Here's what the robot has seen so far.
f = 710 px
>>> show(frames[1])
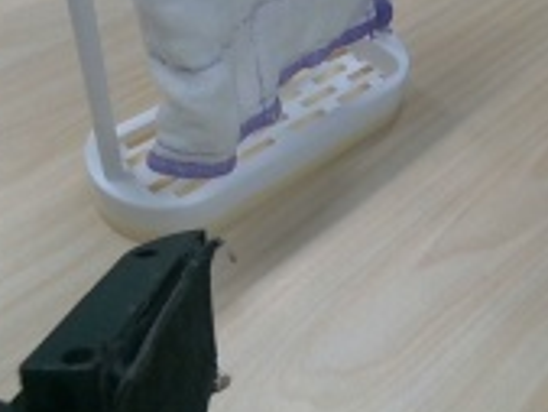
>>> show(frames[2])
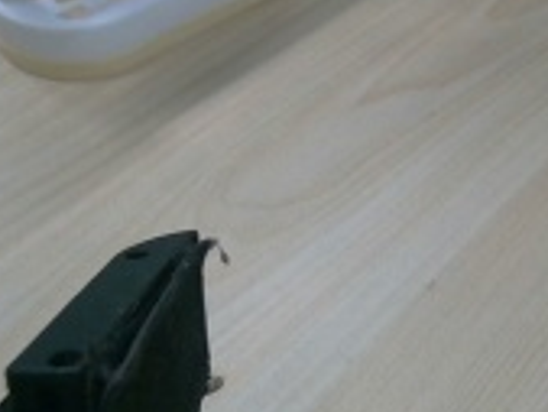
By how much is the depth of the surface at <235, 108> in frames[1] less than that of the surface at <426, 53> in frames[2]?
2.1 in
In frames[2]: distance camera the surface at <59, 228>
Approx. 9.3 in
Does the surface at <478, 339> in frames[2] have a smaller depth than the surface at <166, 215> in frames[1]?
Yep
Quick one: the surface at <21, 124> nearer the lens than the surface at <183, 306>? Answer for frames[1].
Nope
